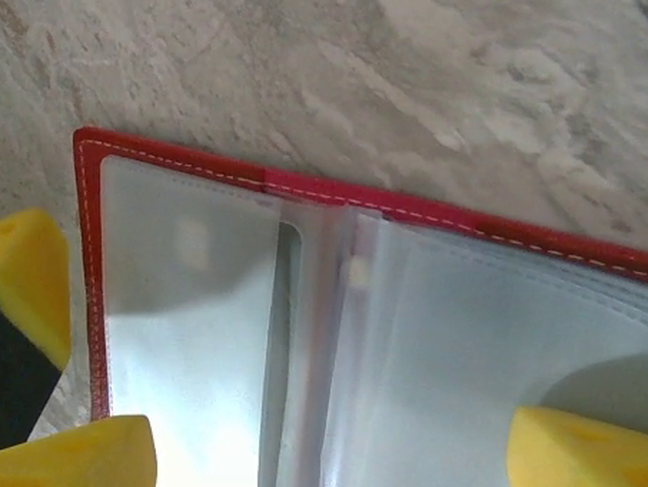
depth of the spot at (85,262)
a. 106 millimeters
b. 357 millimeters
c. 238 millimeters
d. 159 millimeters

d. 159 millimeters

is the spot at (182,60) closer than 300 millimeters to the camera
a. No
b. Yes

b. Yes

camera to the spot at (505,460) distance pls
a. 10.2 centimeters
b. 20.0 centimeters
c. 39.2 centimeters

a. 10.2 centimeters

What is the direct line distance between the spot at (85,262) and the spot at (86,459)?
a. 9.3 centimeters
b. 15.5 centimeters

a. 9.3 centimeters

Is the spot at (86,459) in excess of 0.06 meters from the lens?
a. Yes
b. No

a. Yes

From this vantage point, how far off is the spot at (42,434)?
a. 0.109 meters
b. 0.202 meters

b. 0.202 meters

